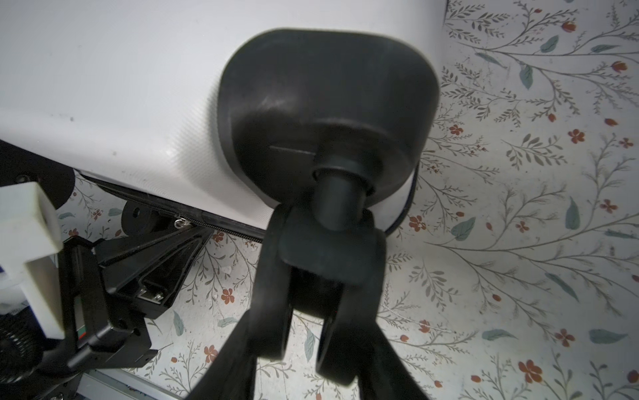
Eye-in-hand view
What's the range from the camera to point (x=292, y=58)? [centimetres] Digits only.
6.2
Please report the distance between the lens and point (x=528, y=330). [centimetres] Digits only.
22.7
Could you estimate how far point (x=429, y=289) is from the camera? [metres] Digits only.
0.251
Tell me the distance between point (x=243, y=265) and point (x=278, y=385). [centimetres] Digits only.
13.3
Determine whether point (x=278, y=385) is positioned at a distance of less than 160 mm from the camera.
No.
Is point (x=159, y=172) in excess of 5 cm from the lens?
Yes.
